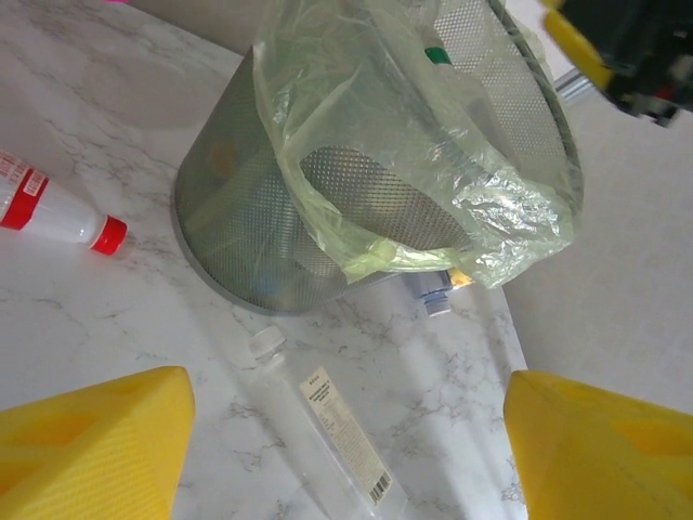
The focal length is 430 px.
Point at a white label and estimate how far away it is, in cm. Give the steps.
Position in the image: (362, 459)
Opposite edges: (311, 376), (383, 495)
Apparent span = √((383 - 311)² + (495 - 376)²) = 139 px
True span ≈ 12.3 cm
Depth = focal length · true span / apparent span = 430 · 12.3 / 139 = 38.1 cm
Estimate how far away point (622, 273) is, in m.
0.70
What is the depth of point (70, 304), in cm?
32.0
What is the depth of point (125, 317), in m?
0.34
